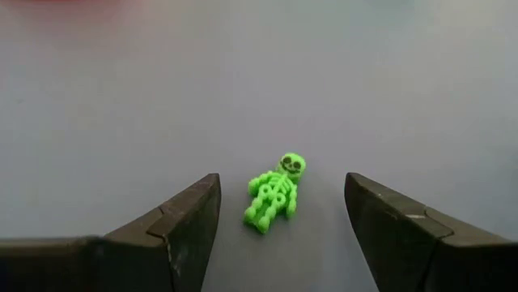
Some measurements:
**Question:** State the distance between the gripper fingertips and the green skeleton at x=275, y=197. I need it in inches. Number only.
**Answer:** 0.3

